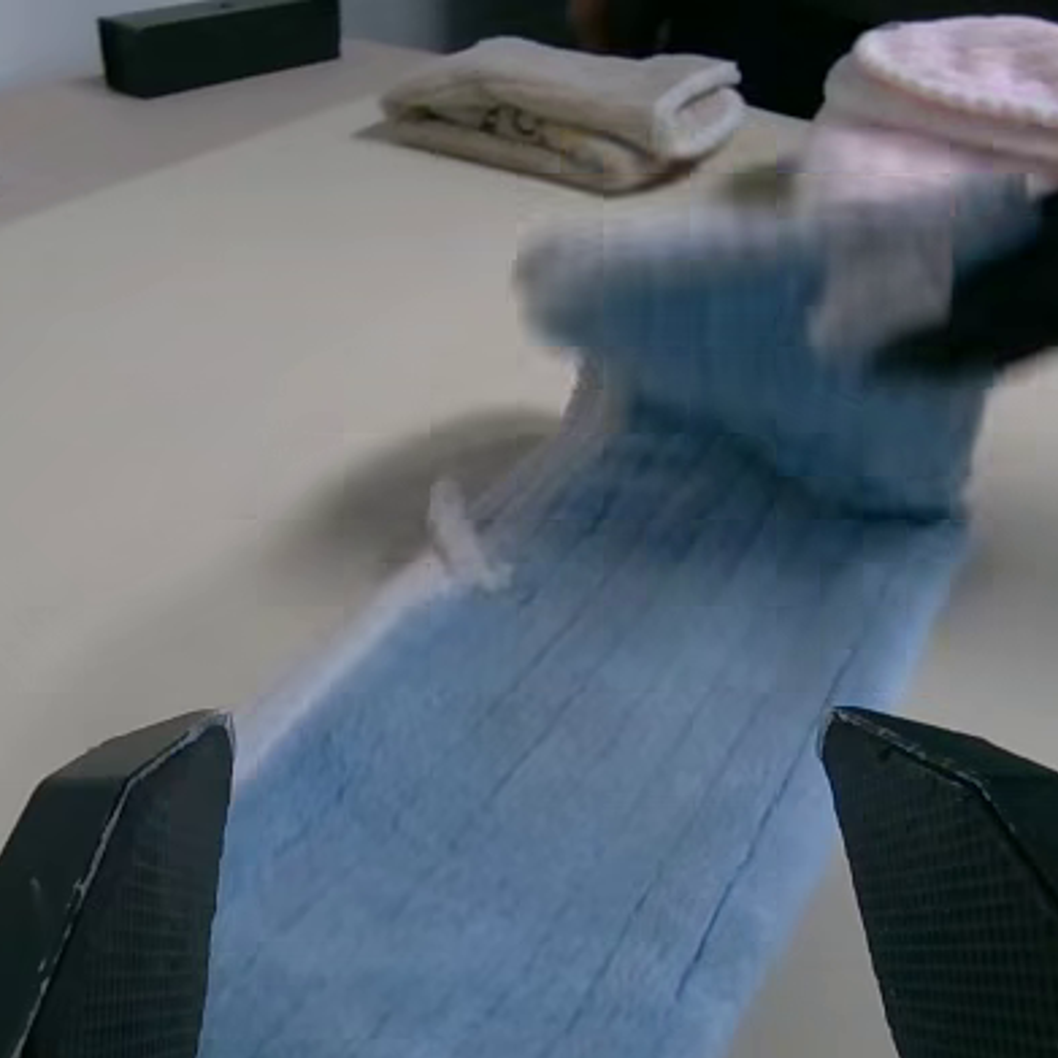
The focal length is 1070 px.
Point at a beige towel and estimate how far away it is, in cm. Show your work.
Position in the image: (583, 120)
Opposite edges: (383, 97), (733, 132)
Apparent span = sqrt((733 - 383)^2 + (132 - 97)^2) = 352 px
Actual span ≈ 18.6 cm
Depth = focal length * actual span / apparent span = 1070 * 18.6 / 352 = 56.5 cm
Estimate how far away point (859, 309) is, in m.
0.234
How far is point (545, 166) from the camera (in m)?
0.536
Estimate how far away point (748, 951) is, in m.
0.176
